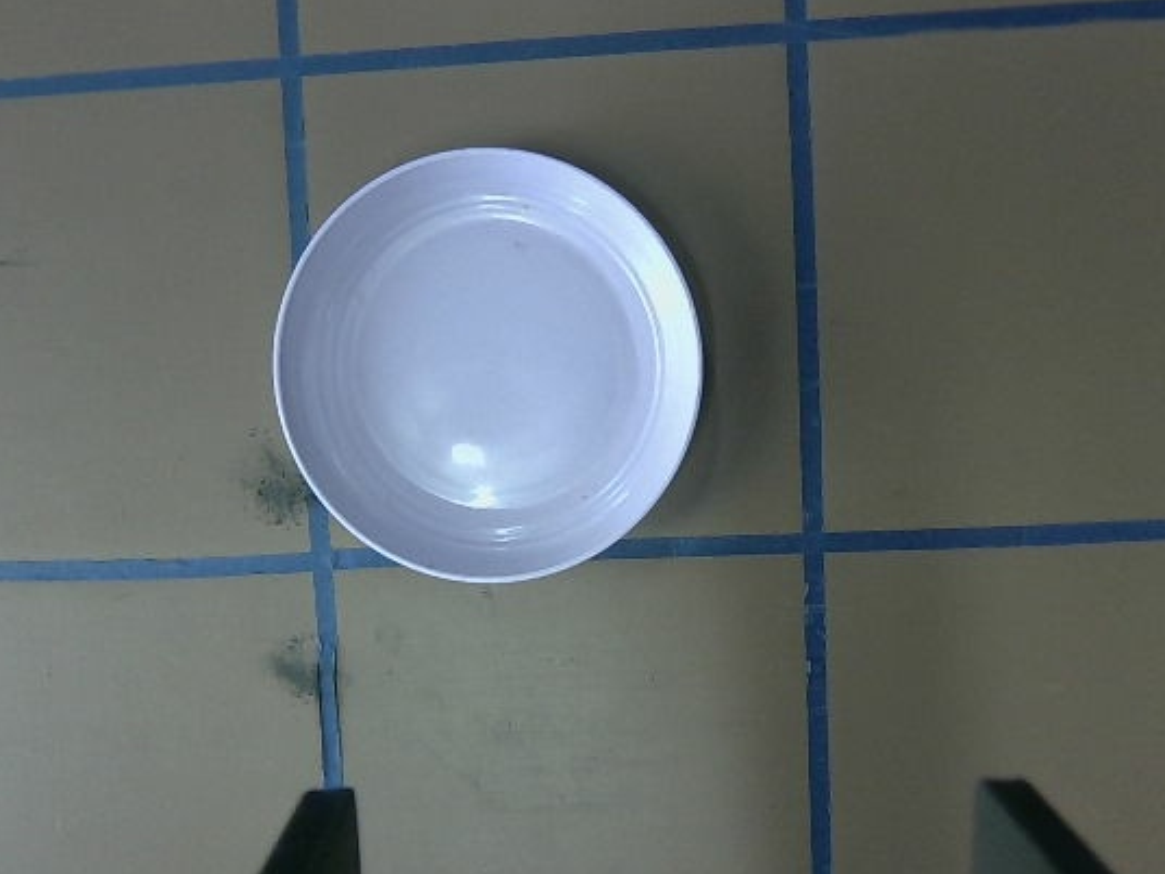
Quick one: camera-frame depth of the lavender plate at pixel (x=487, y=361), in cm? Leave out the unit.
48.2
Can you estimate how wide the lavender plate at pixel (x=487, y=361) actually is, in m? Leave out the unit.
0.199
